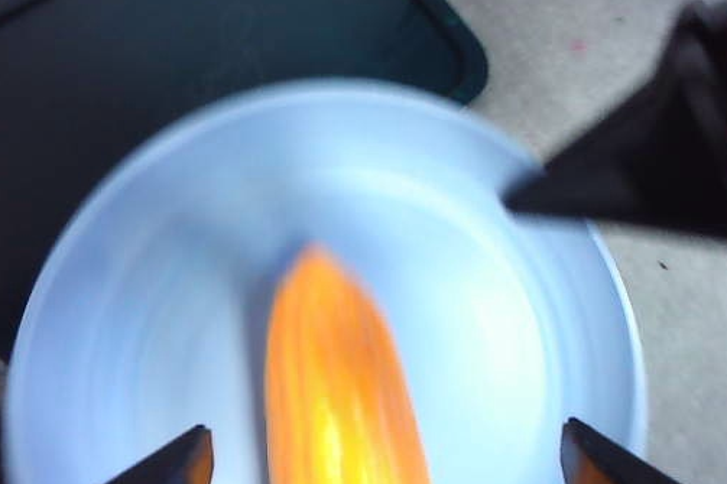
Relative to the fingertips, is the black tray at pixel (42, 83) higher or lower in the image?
higher
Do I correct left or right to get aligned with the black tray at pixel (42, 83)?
left
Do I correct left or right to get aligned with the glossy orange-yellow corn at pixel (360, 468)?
left
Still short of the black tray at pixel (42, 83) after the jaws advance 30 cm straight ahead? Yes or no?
no
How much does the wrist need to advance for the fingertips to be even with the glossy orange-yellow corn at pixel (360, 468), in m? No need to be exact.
about 0.07 m
